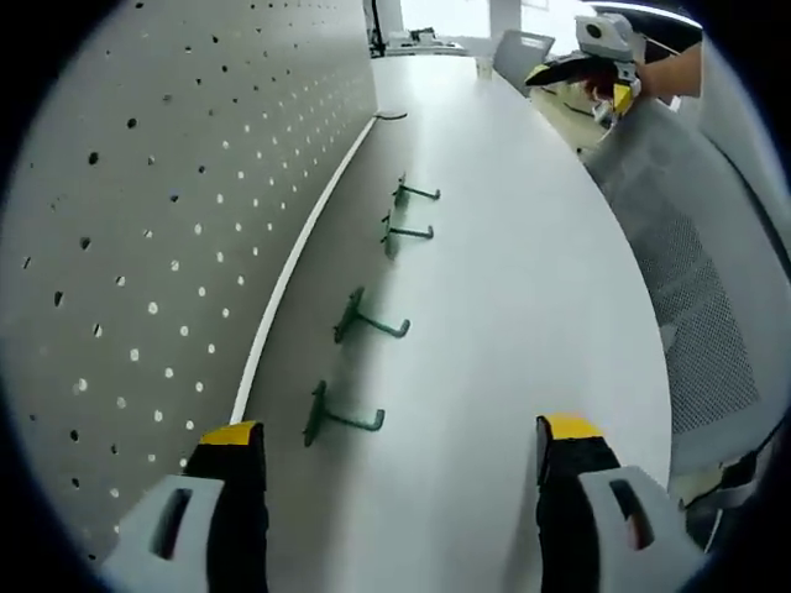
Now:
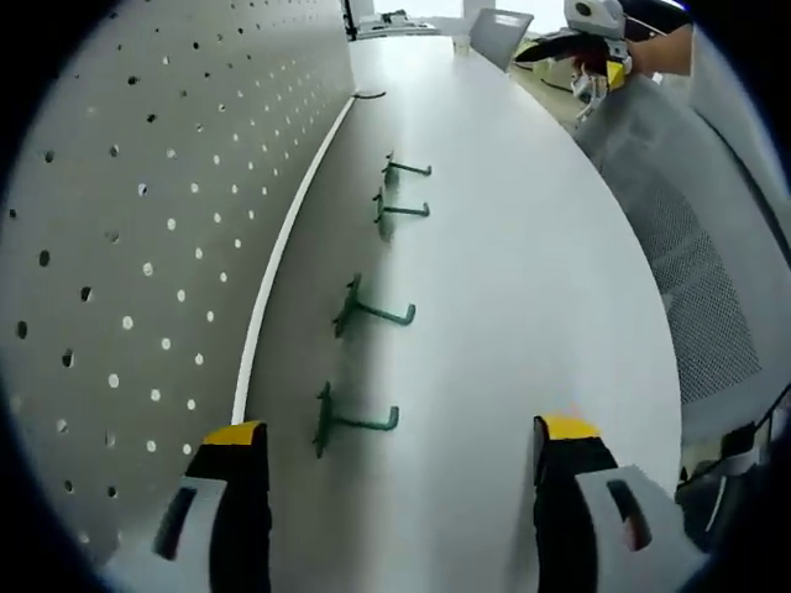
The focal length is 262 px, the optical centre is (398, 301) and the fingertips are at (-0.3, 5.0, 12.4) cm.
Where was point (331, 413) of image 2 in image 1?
[323, 408]
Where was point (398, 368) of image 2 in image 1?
[389, 375]
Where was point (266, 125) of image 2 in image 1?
[287, 144]
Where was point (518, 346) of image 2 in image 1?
[506, 363]
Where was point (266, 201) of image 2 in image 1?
[284, 215]
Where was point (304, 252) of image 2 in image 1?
[313, 269]
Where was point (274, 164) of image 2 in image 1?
[294, 181]
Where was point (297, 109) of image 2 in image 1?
[317, 129]
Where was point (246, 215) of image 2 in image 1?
[265, 227]
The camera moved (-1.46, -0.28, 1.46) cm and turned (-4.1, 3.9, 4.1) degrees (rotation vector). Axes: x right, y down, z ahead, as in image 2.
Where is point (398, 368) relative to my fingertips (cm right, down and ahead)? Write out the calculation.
Same point in image 1: (389, 375)
Lens distortion: small
With the camera's turn undone = (389, 375) rotated by (4.1, -3.9, -4.1) degrees = (376, 356)
Shift in x = 376 - 398 = -22 px
Pixels from centre = 376 - 398 = -22 px
Depth = (focal length * move right - pixels from centre * move ahead) / shift = (262 * (-1.46) - (-22) * 1.46) / (-22) = (-382.52 - (-32.12)) / (-22) = -350.4 / (-22) = 15.9 cm
Right of the camera = (x - centre x) * depth / focal length = (398 - 398) * 15.9 / 262 = 0.0 cm
Down from the camera = (y - centre y) * depth / focal length = (368 - 301) * 15.9 / 262 = 4.1 cm
From the fingertips = (right, down, depth) - fingertips = (0.0, 4.1, 15.9) - (-0.3, 5.0, 12.4) = (0.3, -0.9, 3.5) cm
Would the fingertips close on that exact spot? no
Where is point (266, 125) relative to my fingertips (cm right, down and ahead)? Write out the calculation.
Same point in image 1: (287, 144)
Lens distortion: too large to triangulate
Depth ≈ 15.0 cm
Right of the camera ≈ -10.3 cm
Down from the camera ≈ -13.7 cm
From the fingertips = (right, down, depth) - fingertips = (-10.3, -13.7, 15.0) - (-0.3, 5.0, 12.4) = (-10.0, -18.7, 2.6) cm
Would the fingertips close on that exact spot? no
